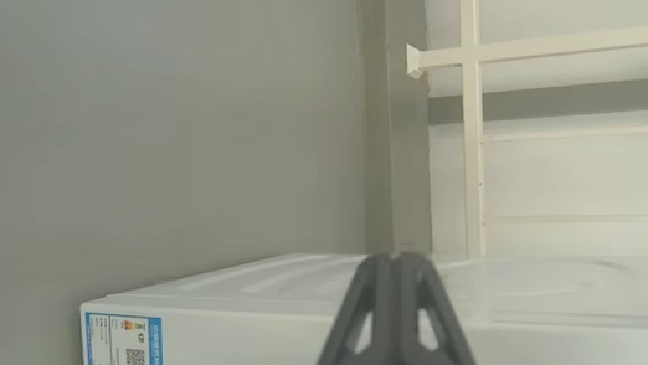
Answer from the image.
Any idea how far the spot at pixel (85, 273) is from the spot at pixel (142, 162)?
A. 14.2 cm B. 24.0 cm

A.

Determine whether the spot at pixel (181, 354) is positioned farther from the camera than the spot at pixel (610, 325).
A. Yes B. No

A.

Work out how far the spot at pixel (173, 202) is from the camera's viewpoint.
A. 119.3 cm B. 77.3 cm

B.

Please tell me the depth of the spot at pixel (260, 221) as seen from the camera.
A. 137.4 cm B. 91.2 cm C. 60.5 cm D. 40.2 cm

B.

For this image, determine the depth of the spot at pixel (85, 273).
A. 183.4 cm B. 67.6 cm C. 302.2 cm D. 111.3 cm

B.

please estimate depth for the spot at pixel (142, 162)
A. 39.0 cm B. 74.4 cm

B.

